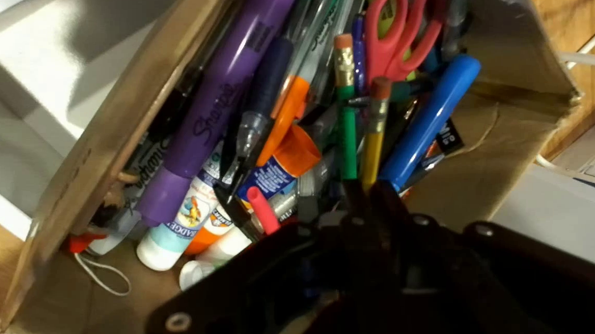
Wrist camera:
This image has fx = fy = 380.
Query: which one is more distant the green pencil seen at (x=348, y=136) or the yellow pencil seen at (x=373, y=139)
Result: the green pencil
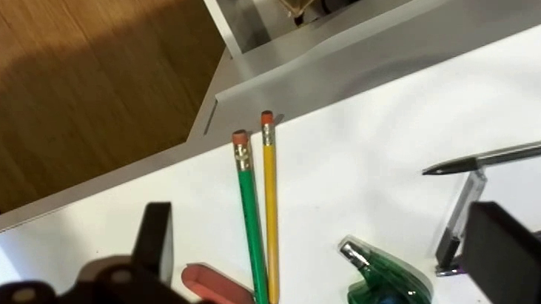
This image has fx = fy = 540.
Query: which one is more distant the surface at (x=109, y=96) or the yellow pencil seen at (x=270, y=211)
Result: the surface at (x=109, y=96)
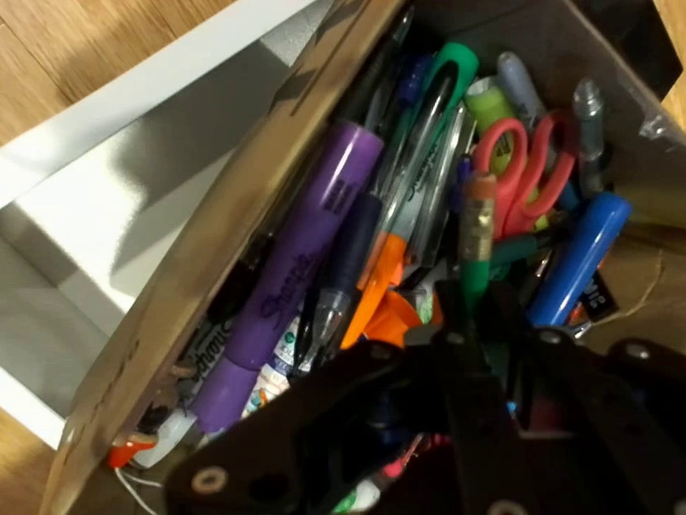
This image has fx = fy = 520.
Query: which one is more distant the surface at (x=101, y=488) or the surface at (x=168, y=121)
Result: the surface at (x=168, y=121)
